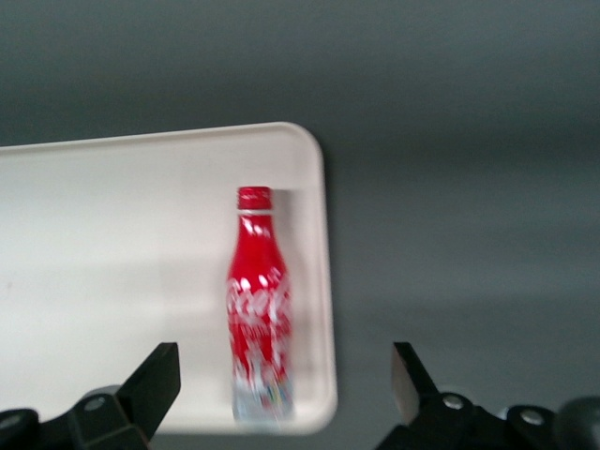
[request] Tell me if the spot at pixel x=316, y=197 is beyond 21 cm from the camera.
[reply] yes
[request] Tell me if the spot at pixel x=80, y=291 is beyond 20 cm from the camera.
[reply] yes
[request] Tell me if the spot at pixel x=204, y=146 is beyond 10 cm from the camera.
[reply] yes
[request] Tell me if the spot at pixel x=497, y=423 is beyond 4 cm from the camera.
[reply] yes
